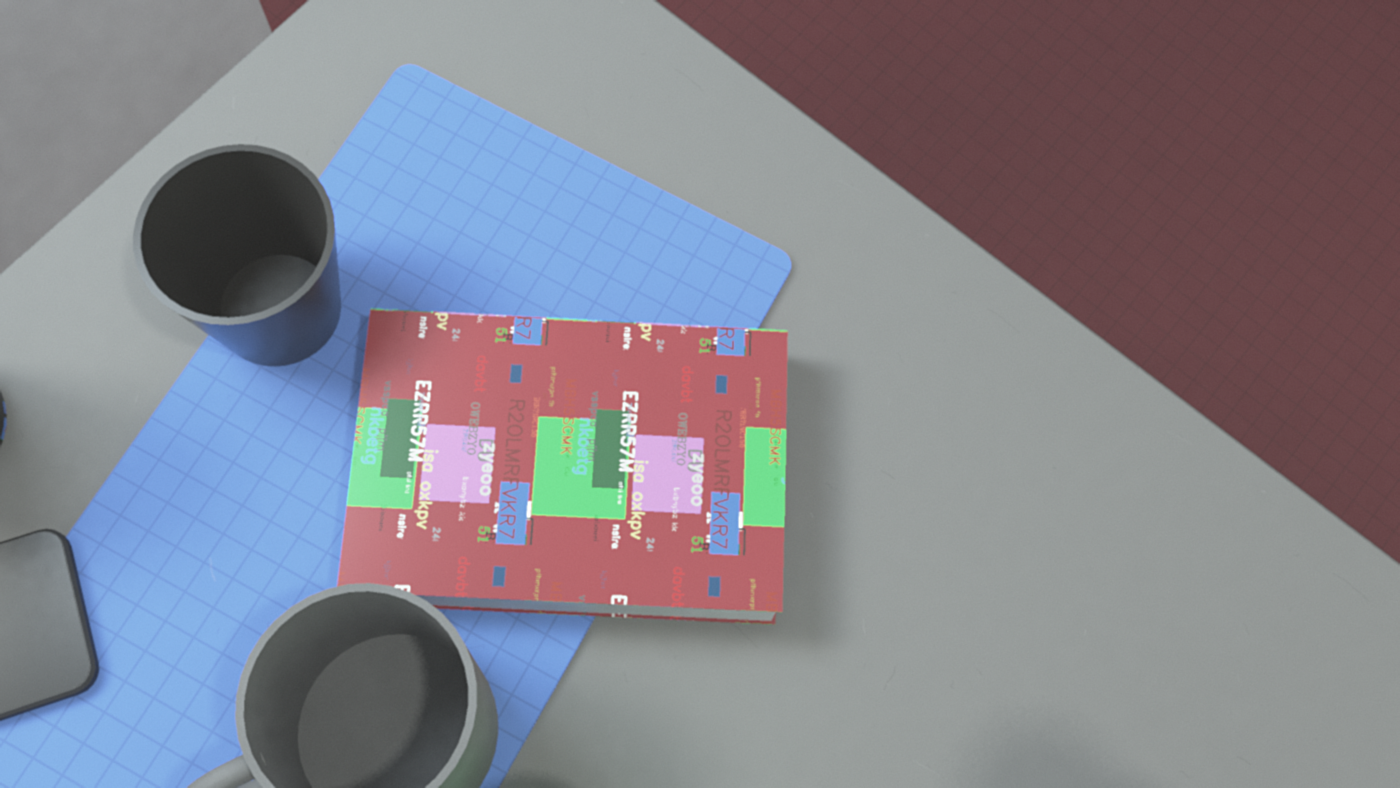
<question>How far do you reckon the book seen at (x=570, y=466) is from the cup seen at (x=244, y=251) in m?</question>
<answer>0.186</answer>
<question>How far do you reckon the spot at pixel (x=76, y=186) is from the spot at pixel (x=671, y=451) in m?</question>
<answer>0.797</answer>
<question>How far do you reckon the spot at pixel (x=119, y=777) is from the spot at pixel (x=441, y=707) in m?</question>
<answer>0.134</answer>
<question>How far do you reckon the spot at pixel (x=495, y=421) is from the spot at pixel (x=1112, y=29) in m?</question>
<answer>1.431</answer>
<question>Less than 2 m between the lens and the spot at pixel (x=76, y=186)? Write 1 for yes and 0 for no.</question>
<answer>1</answer>
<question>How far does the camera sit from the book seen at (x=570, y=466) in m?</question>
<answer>0.630</answer>
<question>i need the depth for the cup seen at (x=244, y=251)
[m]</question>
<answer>0.672</answer>
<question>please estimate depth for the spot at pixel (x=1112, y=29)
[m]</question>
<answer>1.843</answer>
